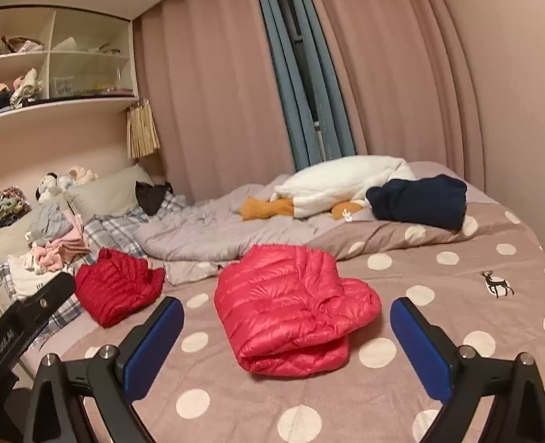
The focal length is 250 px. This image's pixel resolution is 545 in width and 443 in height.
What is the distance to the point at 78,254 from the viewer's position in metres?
0.800

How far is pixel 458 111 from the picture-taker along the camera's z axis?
3.446ft

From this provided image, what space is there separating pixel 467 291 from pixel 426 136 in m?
1.134

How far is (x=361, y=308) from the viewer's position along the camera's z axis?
1.199 feet

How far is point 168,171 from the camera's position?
1.756 metres

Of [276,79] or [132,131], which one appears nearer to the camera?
[276,79]

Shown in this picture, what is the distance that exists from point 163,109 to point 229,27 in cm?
76.5

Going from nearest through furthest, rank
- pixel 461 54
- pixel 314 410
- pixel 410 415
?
pixel 410 415 < pixel 314 410 < pixel 461 54

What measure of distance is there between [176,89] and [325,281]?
170.3 cm

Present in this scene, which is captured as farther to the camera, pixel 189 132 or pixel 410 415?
pixel 189 132

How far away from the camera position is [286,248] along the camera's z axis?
0.525 metres

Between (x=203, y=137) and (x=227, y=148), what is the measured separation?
19.9cm

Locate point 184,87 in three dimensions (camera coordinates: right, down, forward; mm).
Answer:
(-637, -946, 1485)

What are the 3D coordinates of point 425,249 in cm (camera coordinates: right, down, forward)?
(43.6, 7.7, 60.3)

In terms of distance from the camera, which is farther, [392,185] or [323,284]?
[392,185]

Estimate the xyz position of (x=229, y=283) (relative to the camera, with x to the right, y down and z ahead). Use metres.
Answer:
(-0.088, 0.122, 0.477)

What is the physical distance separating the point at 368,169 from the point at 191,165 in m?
1.273

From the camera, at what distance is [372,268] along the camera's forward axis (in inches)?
23.55

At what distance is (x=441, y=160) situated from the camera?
1200mm

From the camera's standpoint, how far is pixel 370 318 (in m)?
0.361

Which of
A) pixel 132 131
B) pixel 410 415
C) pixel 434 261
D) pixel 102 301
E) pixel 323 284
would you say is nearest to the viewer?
pixel 410 415

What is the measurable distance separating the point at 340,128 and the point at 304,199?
0.684 m

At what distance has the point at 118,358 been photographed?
6.3cm
